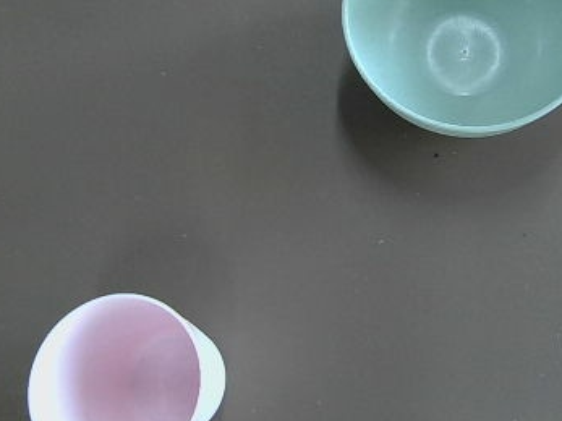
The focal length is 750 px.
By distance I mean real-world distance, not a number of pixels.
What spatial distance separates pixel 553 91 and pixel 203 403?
0.742 ft

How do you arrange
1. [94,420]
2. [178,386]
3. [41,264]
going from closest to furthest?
[94,420], [178,386], [41,264]

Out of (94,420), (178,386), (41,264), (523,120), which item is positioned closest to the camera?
(523,120)

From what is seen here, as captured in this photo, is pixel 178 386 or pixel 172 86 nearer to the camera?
pixel 178 386

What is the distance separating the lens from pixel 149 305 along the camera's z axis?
343 millimetres

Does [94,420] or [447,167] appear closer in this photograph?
[94,420]

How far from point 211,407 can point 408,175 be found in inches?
6.30

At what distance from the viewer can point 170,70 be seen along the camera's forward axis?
45.3 cm

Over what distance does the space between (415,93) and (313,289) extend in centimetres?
12.2

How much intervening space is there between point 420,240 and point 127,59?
206mm

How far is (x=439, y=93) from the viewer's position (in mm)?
412

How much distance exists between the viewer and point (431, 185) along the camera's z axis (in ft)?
1.35

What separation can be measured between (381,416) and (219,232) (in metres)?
0.13

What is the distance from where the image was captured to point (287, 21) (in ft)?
1.47

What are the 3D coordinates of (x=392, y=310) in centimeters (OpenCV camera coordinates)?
(6.0, 5.4, 40.2)

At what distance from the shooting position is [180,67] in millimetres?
453

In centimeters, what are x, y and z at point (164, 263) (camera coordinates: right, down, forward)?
(-6.4, 2.9, 42.8)

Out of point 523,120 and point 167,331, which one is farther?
point 167,331

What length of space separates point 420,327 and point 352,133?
0.12 meters

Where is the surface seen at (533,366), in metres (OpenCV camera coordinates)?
(0.131, 0.082, 0.383)

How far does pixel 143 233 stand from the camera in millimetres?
434

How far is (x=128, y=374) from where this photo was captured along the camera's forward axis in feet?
1.36

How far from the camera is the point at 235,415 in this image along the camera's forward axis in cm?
40.5
